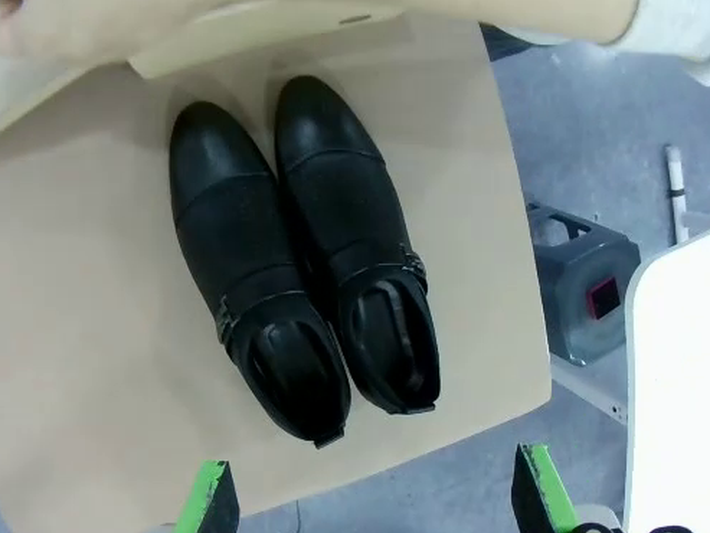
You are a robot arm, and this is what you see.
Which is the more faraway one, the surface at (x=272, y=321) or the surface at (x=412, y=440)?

the surface at (x=412, y=440)

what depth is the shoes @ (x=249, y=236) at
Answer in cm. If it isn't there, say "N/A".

about 34.9 centimeters

